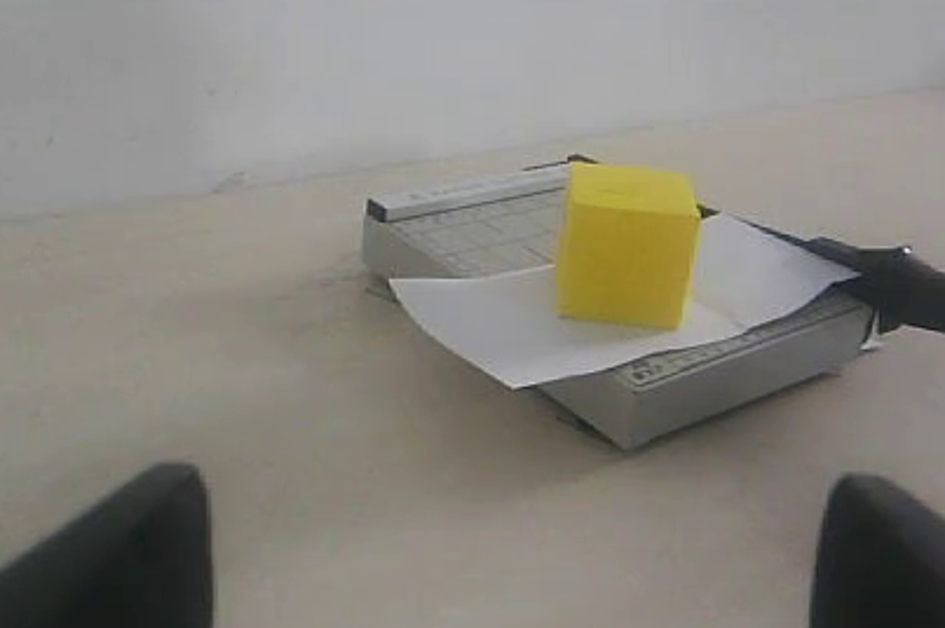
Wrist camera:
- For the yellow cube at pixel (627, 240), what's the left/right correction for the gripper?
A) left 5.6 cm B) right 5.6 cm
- B
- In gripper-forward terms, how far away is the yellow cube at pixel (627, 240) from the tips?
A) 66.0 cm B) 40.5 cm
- B
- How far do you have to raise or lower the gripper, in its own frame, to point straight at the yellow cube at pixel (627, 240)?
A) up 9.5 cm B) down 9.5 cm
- B
